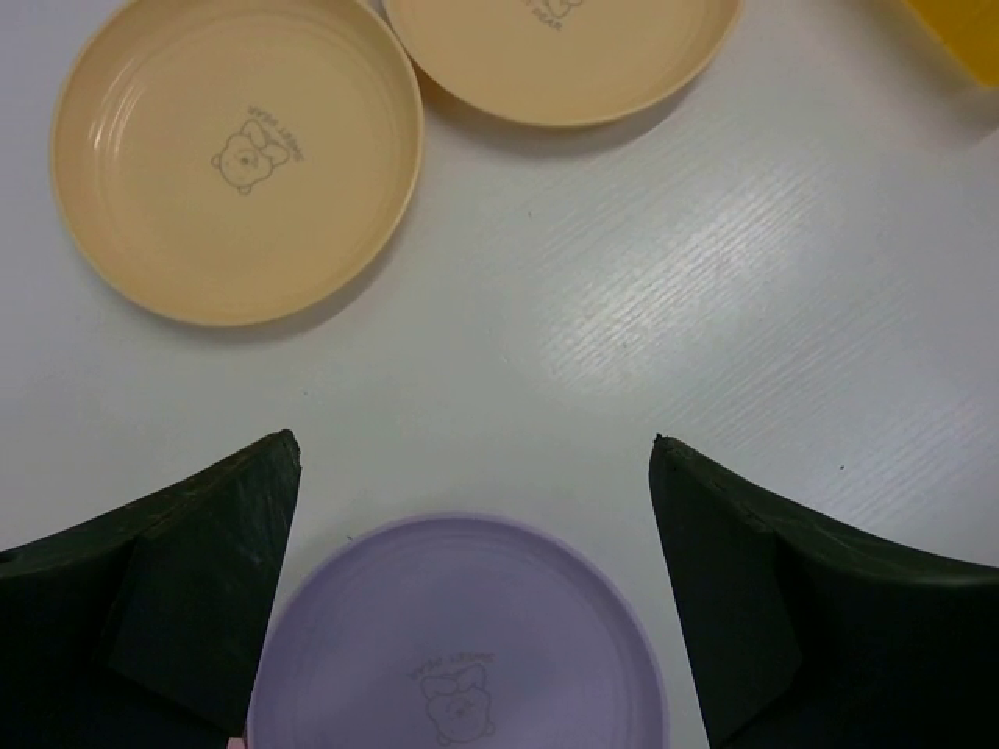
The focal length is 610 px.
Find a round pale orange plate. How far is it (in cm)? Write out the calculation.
Pixel: (238, 139)
Edges: (52, 162), (419, 162)
Size in the image = 419 - 52 = 367 px
Actual size ≈ 19.5 cm
Depth = focal length · actual size / size in the image = 610 · 19.5 / 367 = 32.4 cm
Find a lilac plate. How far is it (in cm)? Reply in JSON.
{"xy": [456, 631], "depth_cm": 30.6}
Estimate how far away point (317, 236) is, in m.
0.332
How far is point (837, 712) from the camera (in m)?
0.071
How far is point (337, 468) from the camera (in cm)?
32.3
